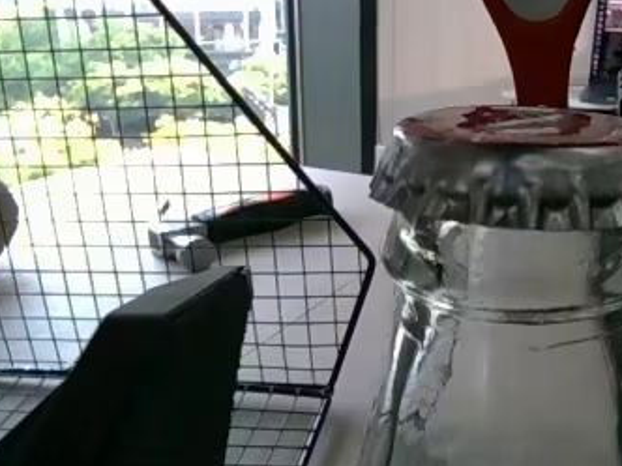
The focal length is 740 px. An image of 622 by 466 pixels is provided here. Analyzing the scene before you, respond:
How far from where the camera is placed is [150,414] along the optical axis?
7.1cm

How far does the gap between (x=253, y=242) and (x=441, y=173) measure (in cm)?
49.2

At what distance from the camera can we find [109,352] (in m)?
0.07

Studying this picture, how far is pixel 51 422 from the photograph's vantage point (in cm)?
6.6

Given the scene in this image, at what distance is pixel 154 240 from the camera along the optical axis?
557mm

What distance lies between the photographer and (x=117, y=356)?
72mm

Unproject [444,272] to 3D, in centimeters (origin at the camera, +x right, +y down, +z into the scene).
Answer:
(1.6, 0.5, 8.7)

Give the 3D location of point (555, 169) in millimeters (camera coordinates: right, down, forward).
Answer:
(26, -7, 77)

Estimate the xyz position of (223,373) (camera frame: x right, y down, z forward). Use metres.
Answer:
(-0.010, 0.017, 0.092)

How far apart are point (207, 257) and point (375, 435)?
44.8 centimetres

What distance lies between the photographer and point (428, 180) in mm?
84

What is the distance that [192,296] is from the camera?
0.09 meters

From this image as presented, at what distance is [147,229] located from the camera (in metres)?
0.59

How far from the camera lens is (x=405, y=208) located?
3.36 inches

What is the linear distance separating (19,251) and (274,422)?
0.31 meters
